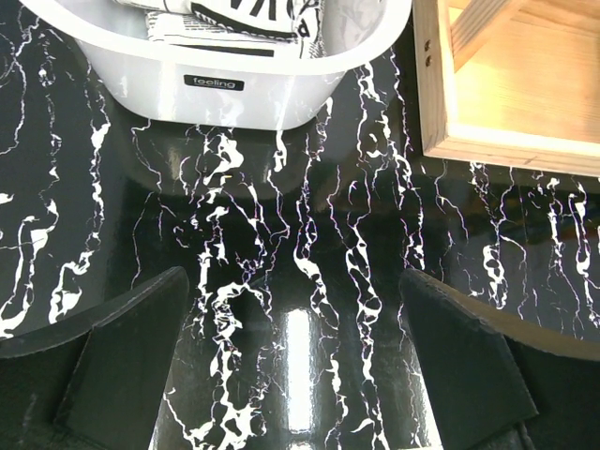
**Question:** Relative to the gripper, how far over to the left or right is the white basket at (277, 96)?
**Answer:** Left by 1.9 centimetres.

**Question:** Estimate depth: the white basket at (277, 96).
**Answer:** 30.6 centimetres.

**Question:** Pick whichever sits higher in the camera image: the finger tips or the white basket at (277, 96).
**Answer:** The white basket at (277, 96).

